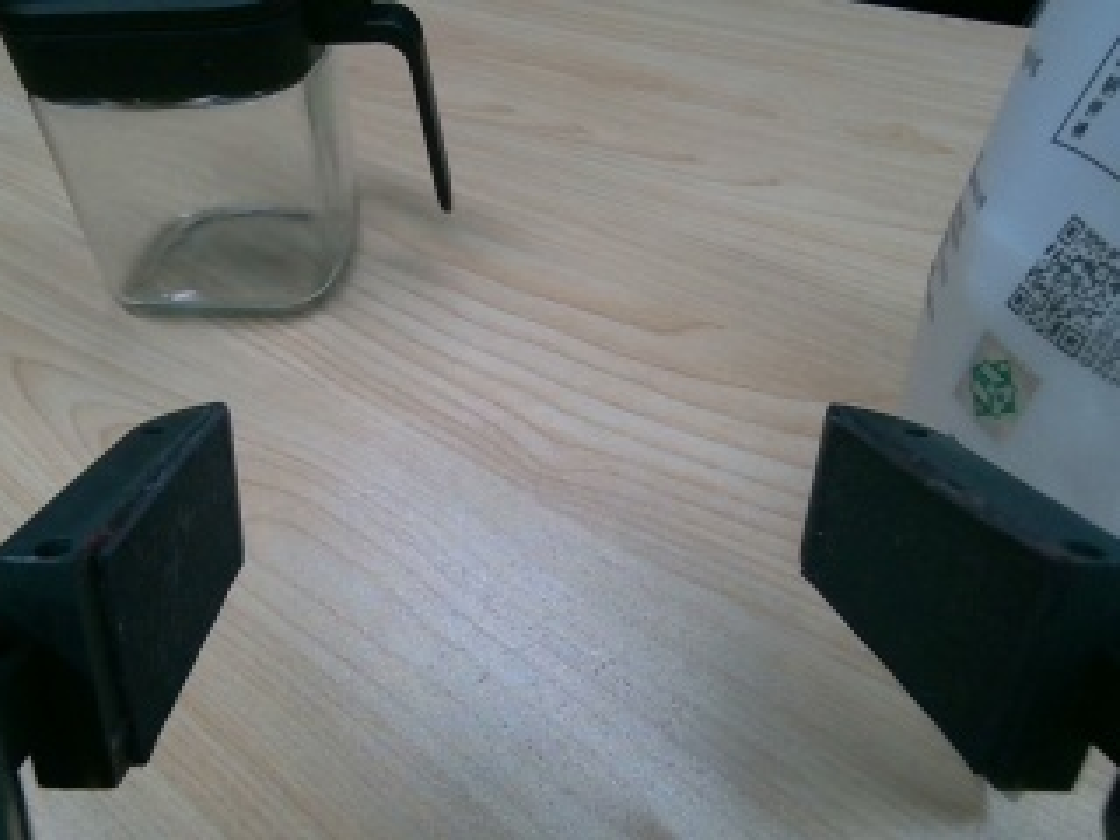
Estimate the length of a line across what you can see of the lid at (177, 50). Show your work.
True size ≈ 7.0 cm
Endpoints: (8, 50), (320, 50)
Apparent size = 320 − 8 = 312 px
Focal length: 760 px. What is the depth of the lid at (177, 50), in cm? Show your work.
Depth = focal length × true size ÷ apparent size = 760 × 7.0 ÷ 312 = 17.1 cm
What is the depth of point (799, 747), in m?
0.13
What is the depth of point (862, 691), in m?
0.14
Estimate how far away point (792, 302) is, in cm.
22.3
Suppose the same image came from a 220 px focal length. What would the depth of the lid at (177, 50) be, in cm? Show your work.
Depth = focal length × true size ÷ apparent size = 220 × 7.0 ÷ 312 = 4.9 cm
